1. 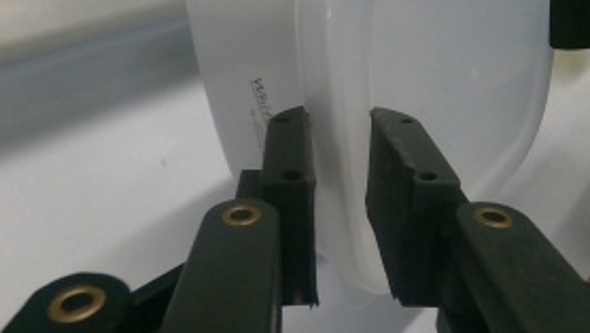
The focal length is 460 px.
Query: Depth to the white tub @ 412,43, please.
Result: 13.7 centimetres
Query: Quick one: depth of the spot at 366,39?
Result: 10.7 centimetres
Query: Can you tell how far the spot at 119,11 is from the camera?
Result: 22.7 centimetres
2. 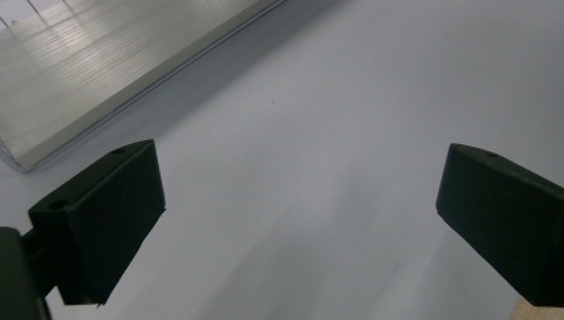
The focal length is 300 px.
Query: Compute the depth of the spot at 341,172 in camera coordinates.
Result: 16.7 centimetres
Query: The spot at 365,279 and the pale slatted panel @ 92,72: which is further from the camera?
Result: the pale slatted panel @ 92,72
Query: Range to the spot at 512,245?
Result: 6.8 centimetres
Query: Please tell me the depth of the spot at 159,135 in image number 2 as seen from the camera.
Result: 19.0 centimetres
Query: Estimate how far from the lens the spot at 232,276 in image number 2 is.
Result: 13.8 centimetres
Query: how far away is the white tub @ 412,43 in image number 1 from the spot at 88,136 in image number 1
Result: 14.0 centimetres
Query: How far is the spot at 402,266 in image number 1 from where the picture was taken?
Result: 8.4 centimetres
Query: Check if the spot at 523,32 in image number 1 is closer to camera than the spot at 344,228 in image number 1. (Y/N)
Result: N
